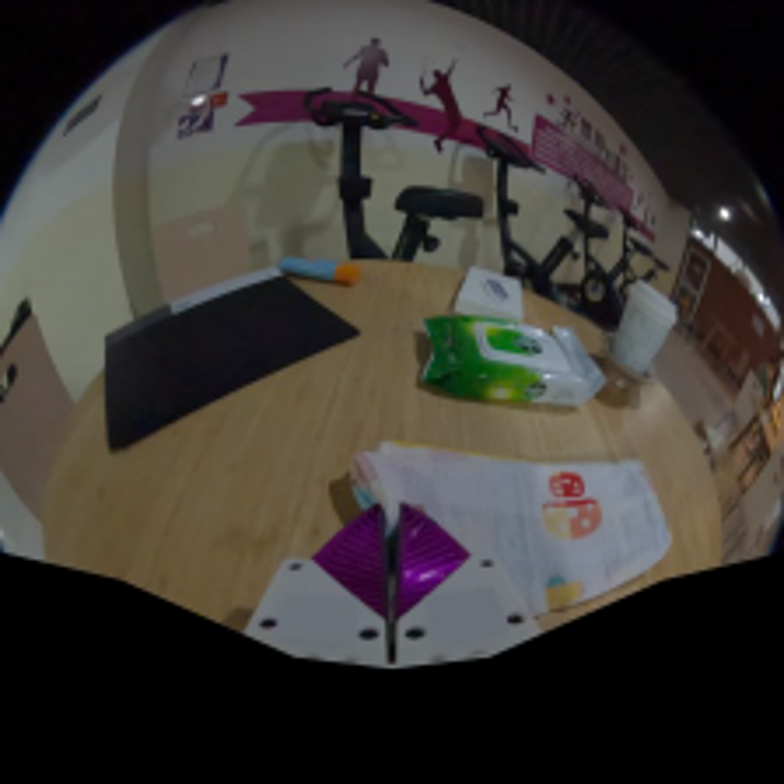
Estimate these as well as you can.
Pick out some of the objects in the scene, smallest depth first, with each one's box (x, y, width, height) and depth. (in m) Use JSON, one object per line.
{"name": "black folder", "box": [105, 276, 252, 172], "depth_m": 0.277}
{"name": "white paper cup", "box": [609, 280, 67, 94], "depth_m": 0.295}
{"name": "green wet wipes pack", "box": [424, 315, 182, 91], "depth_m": 0.305}
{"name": "white box", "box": [455, 266, 70, 56], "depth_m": 0.465}
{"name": "black exercise bike", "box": [476, 126, 133, 186], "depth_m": 1.371}
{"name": "black exercise bike", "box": [581, 210, 87, 119], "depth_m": 2.407}

